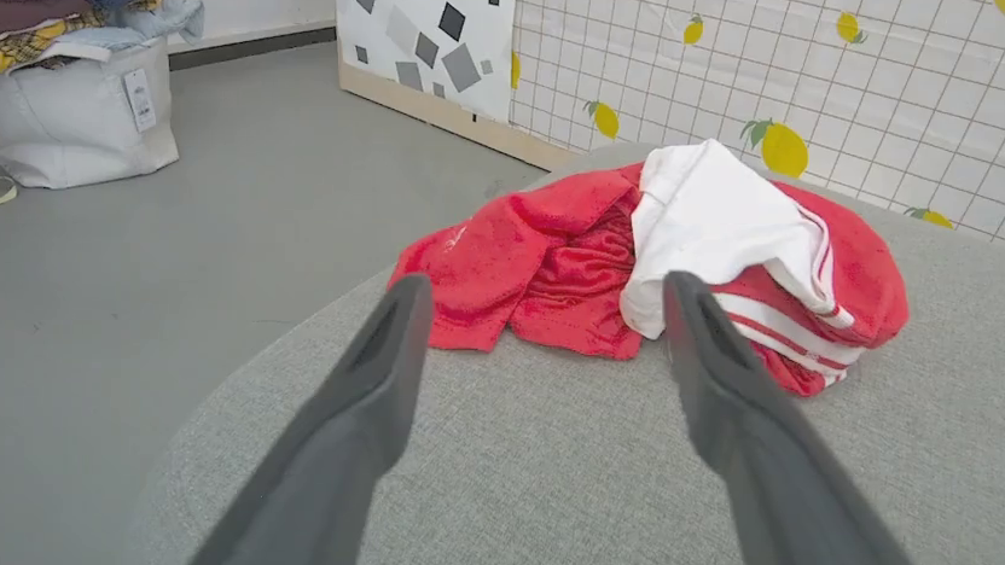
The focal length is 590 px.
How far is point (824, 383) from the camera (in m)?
0.282
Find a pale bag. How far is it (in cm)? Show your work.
Location: (69, 121)
Endpoints: (59, 66), (86, 185)
Span in pixels = √((86 − 59)² + (185 − 66)²) = 122 px
True span ≈ 22.1 cm
Distance from the camera = focal length × true span / span in pixels = 590 × 22.1 / 122 = 106.9 cm
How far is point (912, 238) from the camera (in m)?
0.434
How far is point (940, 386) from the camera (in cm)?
29.5
